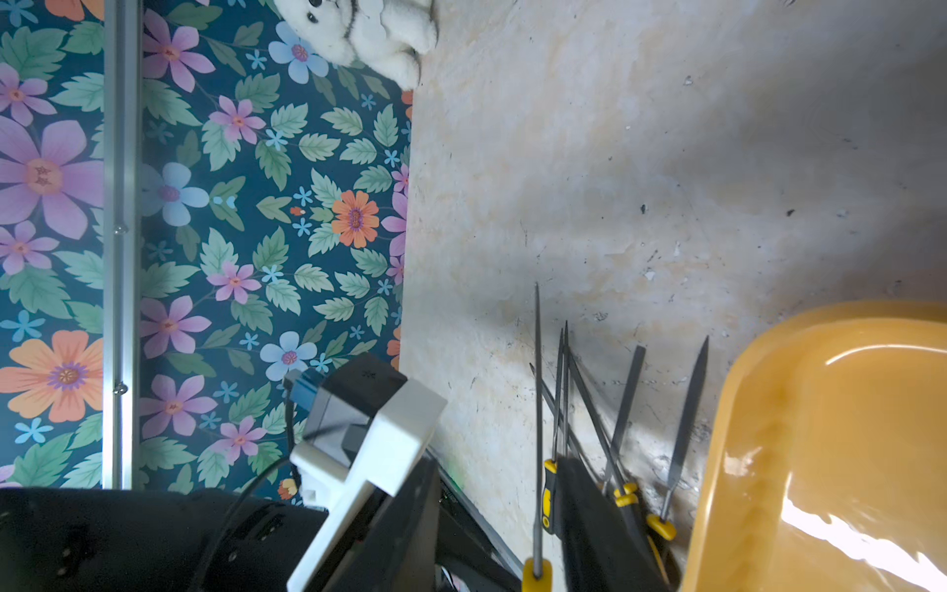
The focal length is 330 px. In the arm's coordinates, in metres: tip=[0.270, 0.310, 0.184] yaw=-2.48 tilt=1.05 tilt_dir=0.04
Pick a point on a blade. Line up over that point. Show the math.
Blade: at (698, 375)
Going straight down, the gripper lands at: (736, 395)
Error right in the image ≈ -0.019 m
Error up in the image ≈ 0.008 m
Image right, in the arm's axes = (cos(yaw), sin(yaw)) = (cos(-2.48), sin(-2.48)) = (-0.789, -0.614)
Image up, in the arm's axes = (-sin(yaw), cos(yaw)) = (0.614, -0.789)
Move = error right · image right + error up · image up = -0.019 · (-0.789, -0.614) + 0.008 · (0.614, -0.789) = (0.020, 0.005) m
Target = tip + move = (0.270, 0.310) + (0.020, 0.005) = (0.290, 0.315) m
Length of the move = √(0.020² + 0.005²) = 0.021 m
Lined up before the move (within 0.02 m)? 0.021 ≥ 0.02, so no
